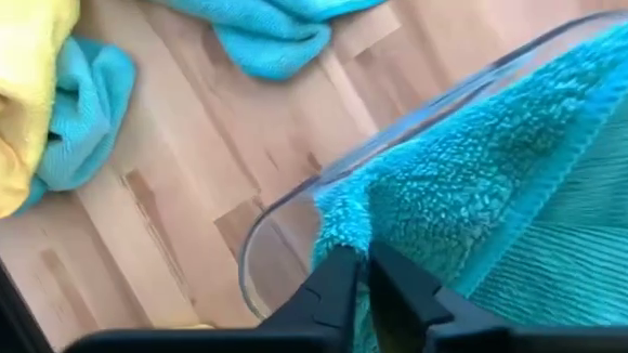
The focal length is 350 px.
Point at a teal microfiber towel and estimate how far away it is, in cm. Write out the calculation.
Pixel: (94, 69)
Edges: (65, 189), (102, 44)
Apparent size = sqrt((102 - 65)^2 + (189 - 44)^2) = 150 px
Real size ≈ 10.8 cm
Depth = focal length * real size / apparent size = 350 * 10.8 / 150 = 25.2 cm
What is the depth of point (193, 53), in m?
0.242
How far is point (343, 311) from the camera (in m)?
0.064
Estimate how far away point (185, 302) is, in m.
0.263
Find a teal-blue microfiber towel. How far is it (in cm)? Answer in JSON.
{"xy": [273, 31], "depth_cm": 21.8}
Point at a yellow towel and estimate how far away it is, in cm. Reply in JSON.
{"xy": [25, 26], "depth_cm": 20.8}
